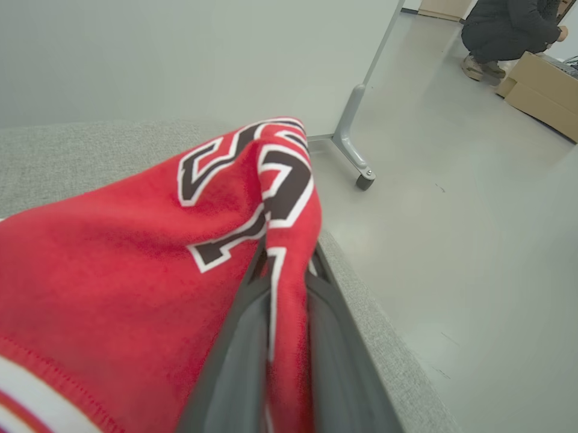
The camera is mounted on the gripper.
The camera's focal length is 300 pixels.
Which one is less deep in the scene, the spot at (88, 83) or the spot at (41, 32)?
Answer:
the spot at (41, 32)
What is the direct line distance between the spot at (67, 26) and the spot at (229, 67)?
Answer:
28.3 centimeters
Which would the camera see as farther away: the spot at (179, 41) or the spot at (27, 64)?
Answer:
the spot at (179, 41)
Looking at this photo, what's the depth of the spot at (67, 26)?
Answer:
42.4 centimeters
